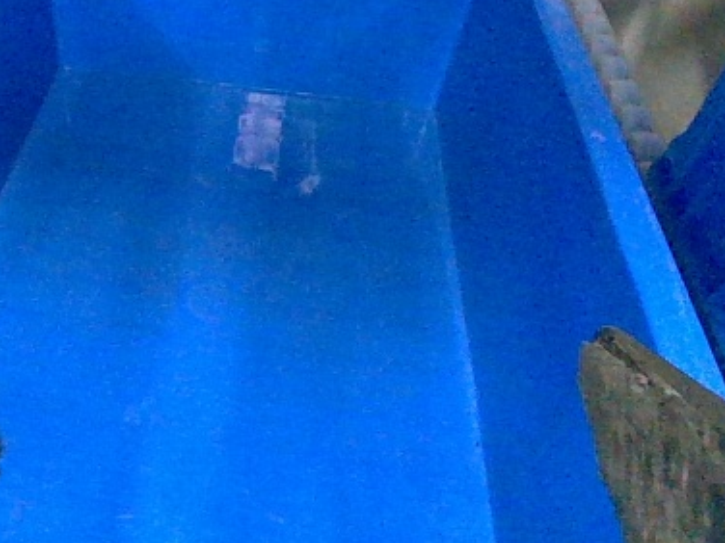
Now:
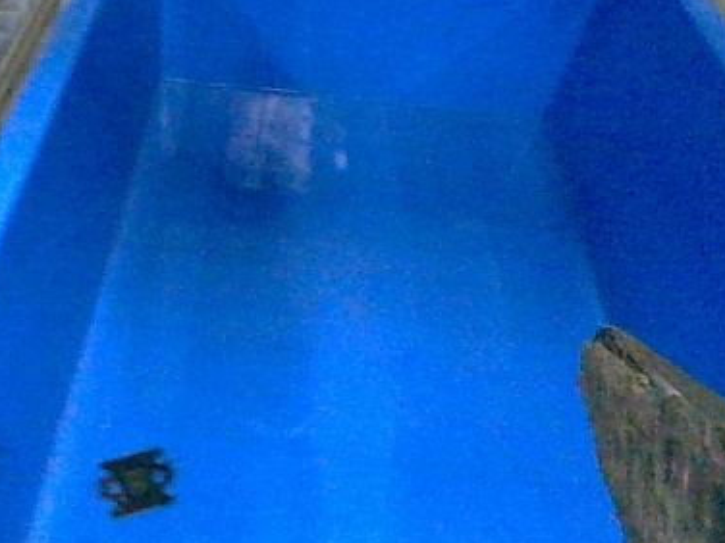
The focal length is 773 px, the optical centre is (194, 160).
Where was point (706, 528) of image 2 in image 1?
on the gripper
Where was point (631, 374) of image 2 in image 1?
on the gripper
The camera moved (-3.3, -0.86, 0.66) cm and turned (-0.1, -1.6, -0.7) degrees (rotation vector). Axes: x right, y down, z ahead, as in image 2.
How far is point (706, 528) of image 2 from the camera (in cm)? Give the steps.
Match in image 1: it moves with the camera, so can't triangulate
Estimated depth ≈ 8.0 cm
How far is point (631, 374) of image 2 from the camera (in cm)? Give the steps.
Match in image 1: it moves with the camera, so can't triangulate
Estimated depth ≈ 9.2 cm
